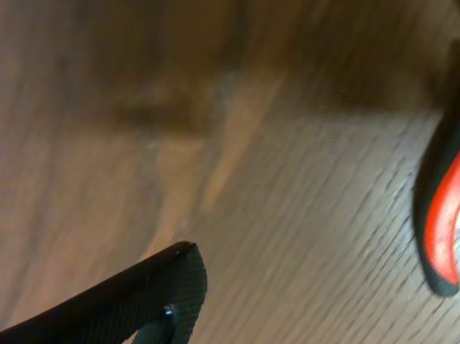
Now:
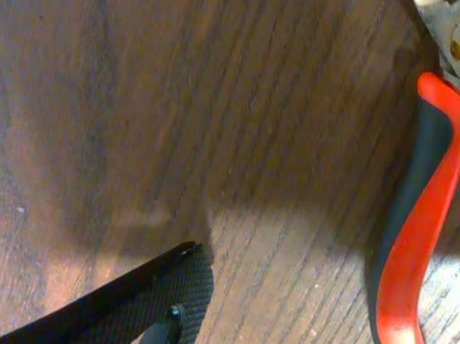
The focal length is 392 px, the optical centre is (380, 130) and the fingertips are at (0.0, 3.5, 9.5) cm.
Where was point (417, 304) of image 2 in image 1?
[454, 225]
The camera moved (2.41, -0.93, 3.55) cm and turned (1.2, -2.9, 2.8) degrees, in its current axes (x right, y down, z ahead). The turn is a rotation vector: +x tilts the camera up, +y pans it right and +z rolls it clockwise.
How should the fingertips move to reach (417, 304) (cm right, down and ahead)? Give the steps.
Same point in image 1: (454, 225)
Lens distortion: small
With the camera's turn undone = (454, 225) rotated by (-1.2, 2.9, -2.8) degrees = (480, 231)
Parallax in y = 231 − 304 = -73 px
Pixels from centre = 231 − 130 = 101 px
Depth = (focal length × move down − pixels from centre × move ahead) ÷ parallax = (392 × (-0.93) − 101 × 3.55) ÷ (-73) = (-364.56 − 358.55) ÷ (-73) = -723.11 ÷ (-73) = 9.9 cm
Right of the camera = (x − centre x) × depth ÷ focal length = (417 − 380) × 9.9 ÷ 392 = 0.9 cm
Down from the camera = (y − centre y) × depth ÷ focal length = (304 − 130) × 9.9 ÷ 392 = 4.4 cm
From the fingertips = (right, down, depth) − fingertips = (0.9, 4.4, 9.9) − (0.0, 3.5, 9.5) = (0.9, 0.9, 0.4) cm
Would closing now pinch that exact spot? maybe
